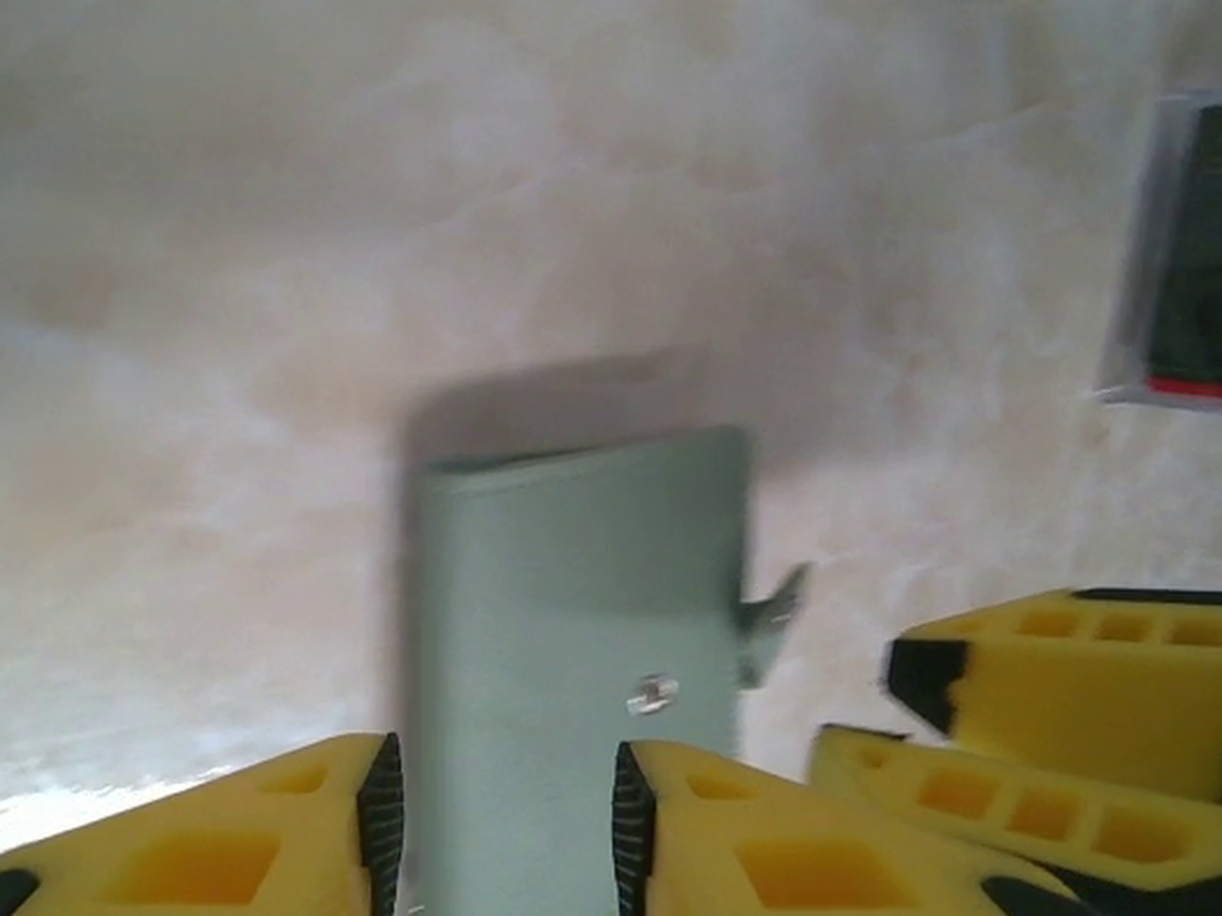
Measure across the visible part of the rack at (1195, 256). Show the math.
Physical span ≈ 10.6 cm
Edge pixels: (1177, 93), (1177, 402)
Span in pixels = 402 − 93 = 309 px
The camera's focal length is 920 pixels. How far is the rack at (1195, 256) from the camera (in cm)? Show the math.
Distance from the camera = focal length × physical span ÷ span in pixels = 920 × 10.6 ÷ 309 = 31.6 cm
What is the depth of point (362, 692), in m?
0.169
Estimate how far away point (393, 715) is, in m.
0.174
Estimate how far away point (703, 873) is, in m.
0.063
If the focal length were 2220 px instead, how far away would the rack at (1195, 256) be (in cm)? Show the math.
Distance from the camera = focal length × physical span ÷ span in pixels = 2220 × 10.6 ÷ 309 = 76.2 cm
